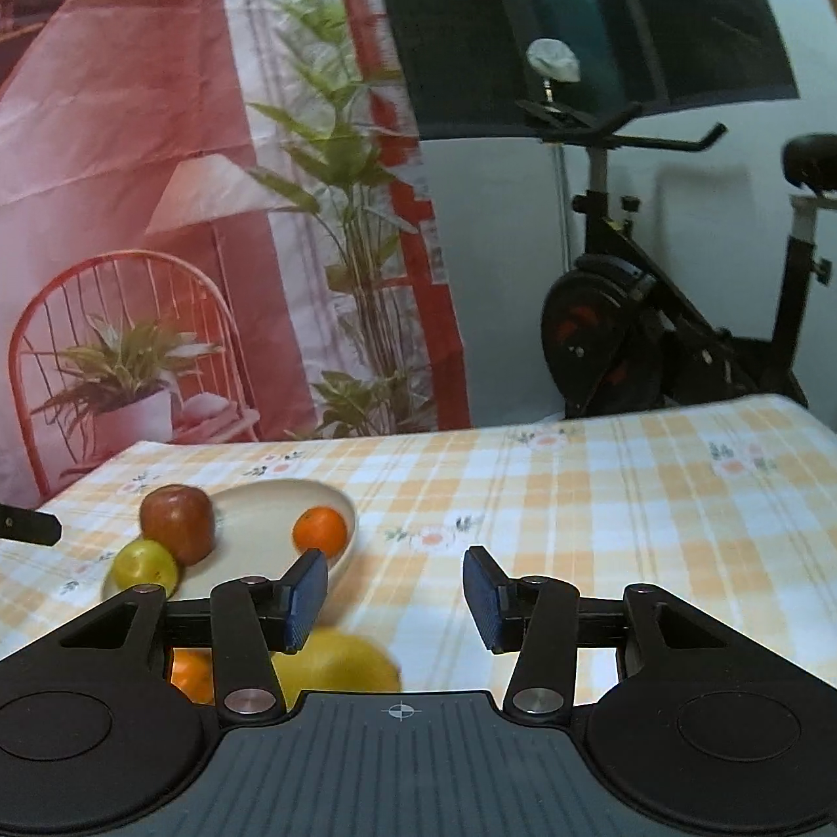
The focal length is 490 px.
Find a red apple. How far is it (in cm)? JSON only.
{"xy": [175, 512], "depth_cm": 32.9}
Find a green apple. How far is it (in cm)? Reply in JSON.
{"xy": [142, 559], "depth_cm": 29.5}
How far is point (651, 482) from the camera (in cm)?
32.8
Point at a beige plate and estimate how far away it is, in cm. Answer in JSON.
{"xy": [259, 515], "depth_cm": 39.4}
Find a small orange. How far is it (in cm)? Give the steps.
Pixel: (321, 527)
Endpoints: (294, 526), (348, 536)
Size in pixels = √((348 - 294)² + (536 - 526)²) = 55 px
Real size ≈ 3.8 cm
Distance = focal length · real size / size in pixels = 490 · 3.8 / 55 = 33.9 cm
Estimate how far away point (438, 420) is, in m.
1.127
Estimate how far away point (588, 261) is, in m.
1.191
